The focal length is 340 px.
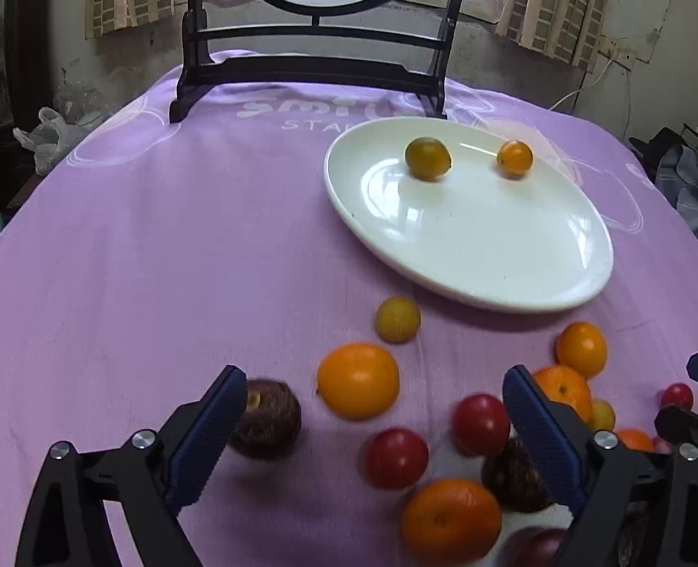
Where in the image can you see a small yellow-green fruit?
[397,320]

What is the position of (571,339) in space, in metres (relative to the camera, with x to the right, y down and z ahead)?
(0.138, 0.036, 0.175)

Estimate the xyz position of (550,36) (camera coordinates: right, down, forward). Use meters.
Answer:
(0.518, -0.657, 0.589)

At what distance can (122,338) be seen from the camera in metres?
0.169

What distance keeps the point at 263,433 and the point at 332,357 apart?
0.047 meters

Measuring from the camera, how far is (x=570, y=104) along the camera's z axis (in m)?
0.862

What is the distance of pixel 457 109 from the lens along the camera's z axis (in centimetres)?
42.7

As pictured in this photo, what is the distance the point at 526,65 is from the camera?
81.2cm

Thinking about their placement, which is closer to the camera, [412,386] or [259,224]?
[412,386]

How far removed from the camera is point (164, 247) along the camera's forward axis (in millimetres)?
217

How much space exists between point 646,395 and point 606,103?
121.4cm

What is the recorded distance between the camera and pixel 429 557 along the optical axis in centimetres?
10.1

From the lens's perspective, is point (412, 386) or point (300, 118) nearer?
point (412, 386)

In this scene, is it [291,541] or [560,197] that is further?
[560,197]

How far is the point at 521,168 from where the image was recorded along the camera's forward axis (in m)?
0.296

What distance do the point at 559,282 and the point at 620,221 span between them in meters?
0.192

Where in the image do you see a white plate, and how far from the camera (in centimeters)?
(489, 269), 22.5 centimeters

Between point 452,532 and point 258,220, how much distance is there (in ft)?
0.754

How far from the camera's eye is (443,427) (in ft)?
0.524
